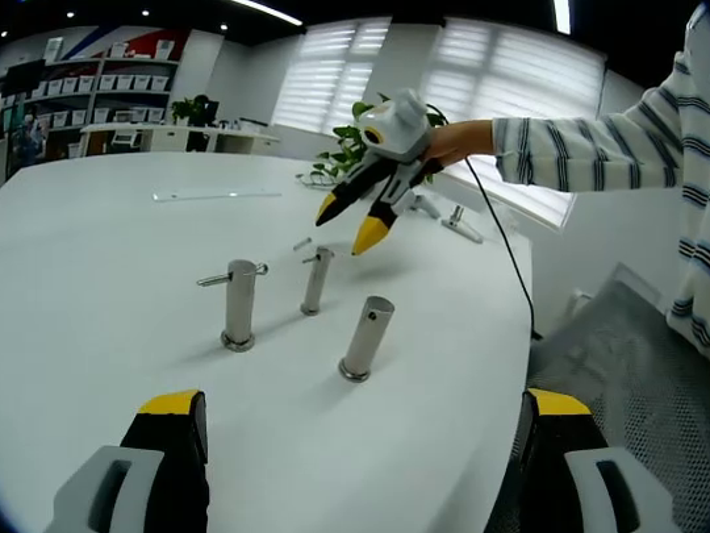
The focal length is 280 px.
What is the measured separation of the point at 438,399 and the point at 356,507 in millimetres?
117

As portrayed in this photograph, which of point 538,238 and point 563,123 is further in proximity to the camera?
point 538,238

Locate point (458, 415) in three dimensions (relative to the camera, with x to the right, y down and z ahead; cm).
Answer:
(8.2, 11.8, 18.9)

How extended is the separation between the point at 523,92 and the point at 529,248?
5.377ft

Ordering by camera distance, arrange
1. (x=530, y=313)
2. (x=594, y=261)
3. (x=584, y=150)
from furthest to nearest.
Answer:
(x=594, y=261)
(x=530, y=313)
(x=584, y=150)

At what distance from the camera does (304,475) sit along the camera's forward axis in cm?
12.0

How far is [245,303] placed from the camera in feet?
0.579

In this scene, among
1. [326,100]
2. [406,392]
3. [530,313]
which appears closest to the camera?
[406,392]

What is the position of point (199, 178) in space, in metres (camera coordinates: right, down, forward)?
(-0.373, -0.213, 0.572)

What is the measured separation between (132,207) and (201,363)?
13.48 inches

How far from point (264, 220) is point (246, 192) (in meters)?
0.161

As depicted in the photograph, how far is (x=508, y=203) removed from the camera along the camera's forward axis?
208.4 cm

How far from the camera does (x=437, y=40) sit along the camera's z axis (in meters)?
2.100

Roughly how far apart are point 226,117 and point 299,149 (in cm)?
219.1

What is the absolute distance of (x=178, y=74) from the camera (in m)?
3.036

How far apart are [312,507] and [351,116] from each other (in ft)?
10.968

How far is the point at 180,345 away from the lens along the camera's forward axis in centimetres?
17.0

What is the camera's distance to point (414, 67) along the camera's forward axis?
2.325 metres

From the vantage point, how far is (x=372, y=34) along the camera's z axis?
2.518m

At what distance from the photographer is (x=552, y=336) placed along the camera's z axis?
0.303 m

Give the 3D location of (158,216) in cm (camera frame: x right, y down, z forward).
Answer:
(-29.3, -7.6, 33.7)

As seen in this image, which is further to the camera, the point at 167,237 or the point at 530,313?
the point at 530,313

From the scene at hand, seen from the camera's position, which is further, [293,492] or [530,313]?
[530,313]
